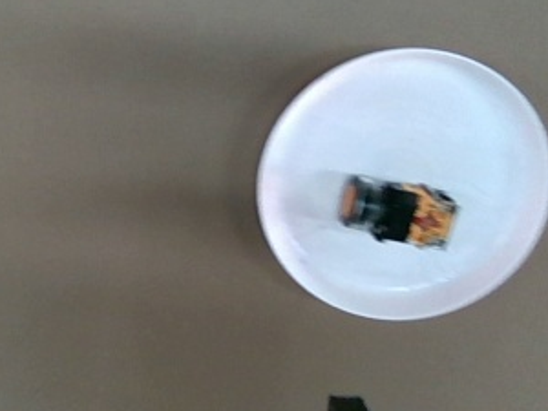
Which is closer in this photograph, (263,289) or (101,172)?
(101,172)

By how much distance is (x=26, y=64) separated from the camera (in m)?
0.451

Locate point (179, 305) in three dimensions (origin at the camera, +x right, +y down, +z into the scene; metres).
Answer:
(-0.069, 0.073, 0.516)

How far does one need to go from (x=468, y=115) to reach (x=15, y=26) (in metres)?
0.301

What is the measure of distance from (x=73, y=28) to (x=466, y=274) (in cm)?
31.3

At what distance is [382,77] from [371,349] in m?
0.200

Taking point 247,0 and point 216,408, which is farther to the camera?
point 216,408

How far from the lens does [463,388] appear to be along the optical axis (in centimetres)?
54.8

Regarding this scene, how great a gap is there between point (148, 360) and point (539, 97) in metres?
0.327

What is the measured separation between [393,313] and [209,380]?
5.71 inches

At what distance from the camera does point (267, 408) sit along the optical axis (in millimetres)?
547

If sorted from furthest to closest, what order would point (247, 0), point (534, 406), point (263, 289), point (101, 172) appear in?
point (534, 406)
point (263, 289)
point (101, 172)
point (247, 0)

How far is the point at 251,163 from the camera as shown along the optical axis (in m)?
0.483

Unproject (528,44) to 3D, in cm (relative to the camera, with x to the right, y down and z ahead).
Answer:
(15.9, -10.2, 46.6)

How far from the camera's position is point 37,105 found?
1.511 ft

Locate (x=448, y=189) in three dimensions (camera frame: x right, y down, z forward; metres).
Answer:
(0.114, -0.012, 0.492)

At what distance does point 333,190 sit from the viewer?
1.604 ft

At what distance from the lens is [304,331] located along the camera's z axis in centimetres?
52.7

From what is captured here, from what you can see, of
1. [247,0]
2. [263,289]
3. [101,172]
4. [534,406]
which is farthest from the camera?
[534,406]

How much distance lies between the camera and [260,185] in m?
0.469

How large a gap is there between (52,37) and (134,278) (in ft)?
0.591

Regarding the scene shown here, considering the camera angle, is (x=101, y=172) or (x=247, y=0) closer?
(x=247, y=0)

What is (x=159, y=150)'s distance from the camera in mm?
476
